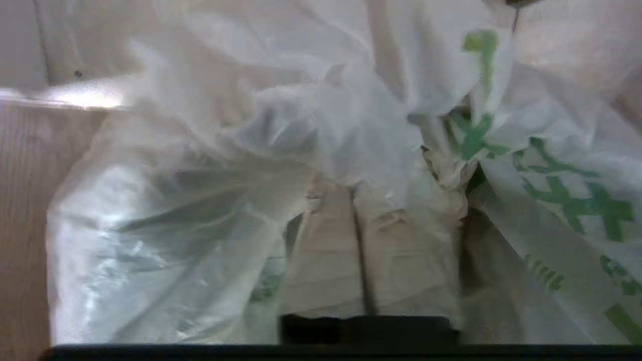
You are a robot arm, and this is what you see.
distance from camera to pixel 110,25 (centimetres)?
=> 35.3 cm
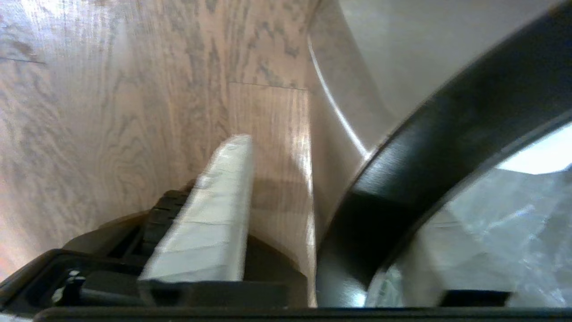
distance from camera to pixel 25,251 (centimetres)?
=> 62.8 cm
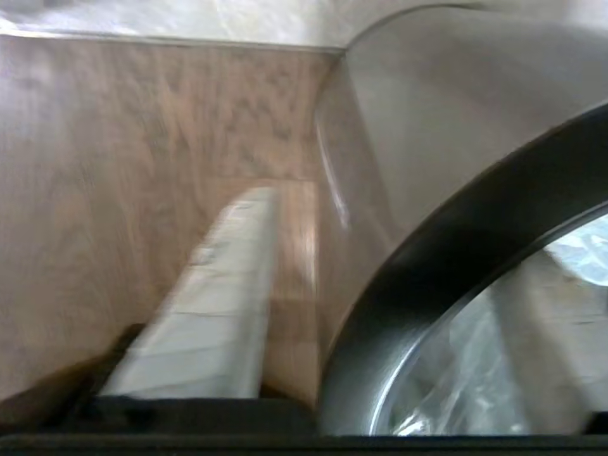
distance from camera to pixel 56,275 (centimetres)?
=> 51.4 cm
